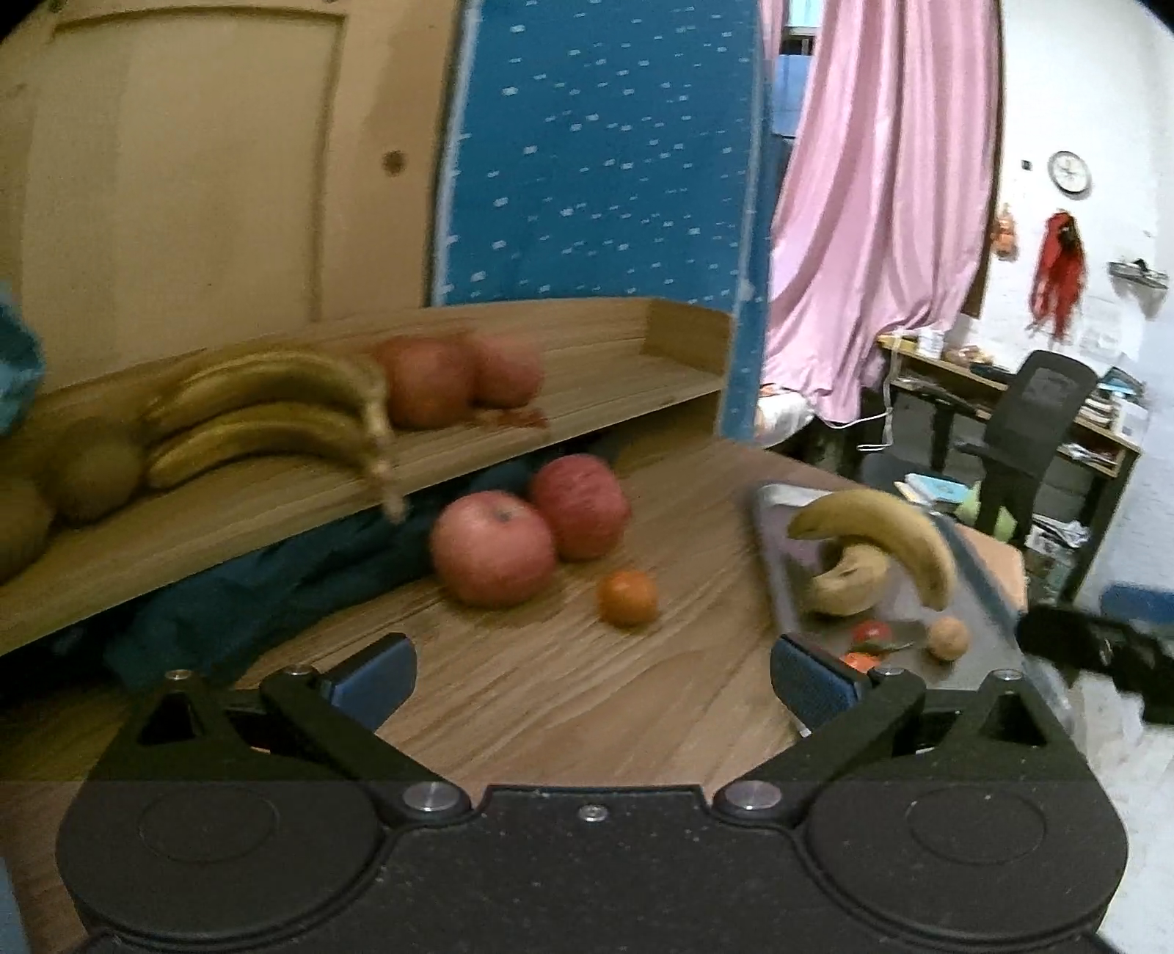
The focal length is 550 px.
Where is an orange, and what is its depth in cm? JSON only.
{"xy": [625, 594], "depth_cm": 28.8}
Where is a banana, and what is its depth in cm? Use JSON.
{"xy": [878, 518], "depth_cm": 32.8}
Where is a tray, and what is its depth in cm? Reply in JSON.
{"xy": [980, 604], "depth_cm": 33.2}
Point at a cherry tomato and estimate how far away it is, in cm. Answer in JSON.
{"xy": [870, 630], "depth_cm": 27.3}
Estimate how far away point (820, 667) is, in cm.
11.4
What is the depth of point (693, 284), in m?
0.607
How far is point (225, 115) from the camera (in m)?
0.206
